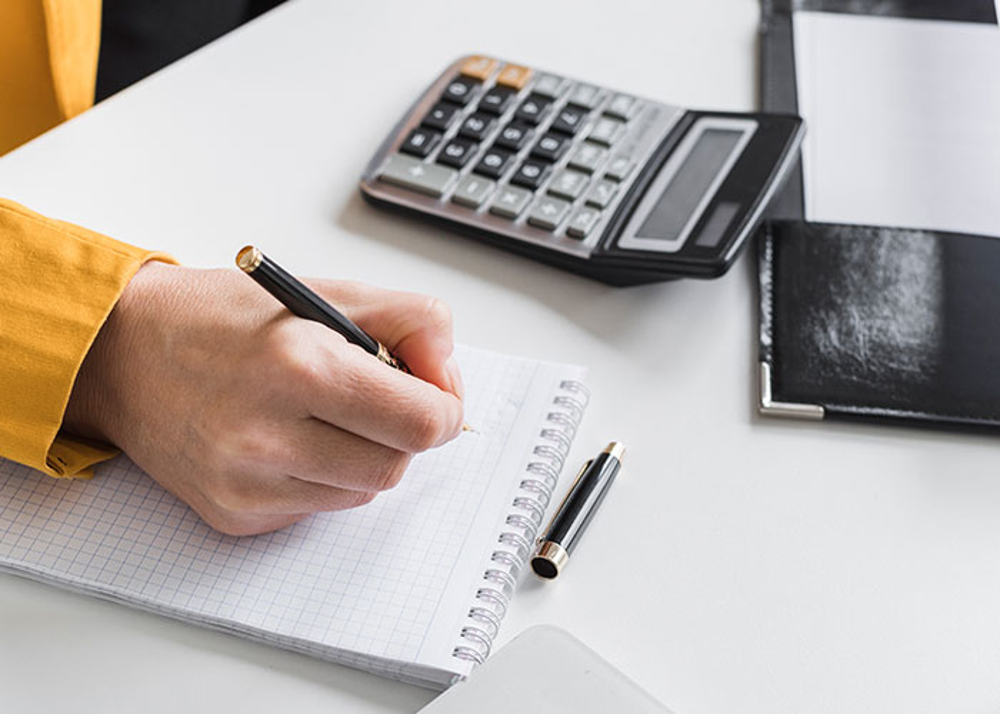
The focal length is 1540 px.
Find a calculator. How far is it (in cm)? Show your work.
Pixel: (585, 170)
Endpoints: (379, 149), (769, 196)
Size in pixels = √((769 − 379)² + (196 − 149)²) = 393 px
Real size ≈ 14.0 cm
Depth = focal length × real size / size in pixels = 1540 × 14.0 / 393 = 54.9 cm
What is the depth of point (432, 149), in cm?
55.7
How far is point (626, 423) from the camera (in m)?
0.484
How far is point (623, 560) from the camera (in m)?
0.445
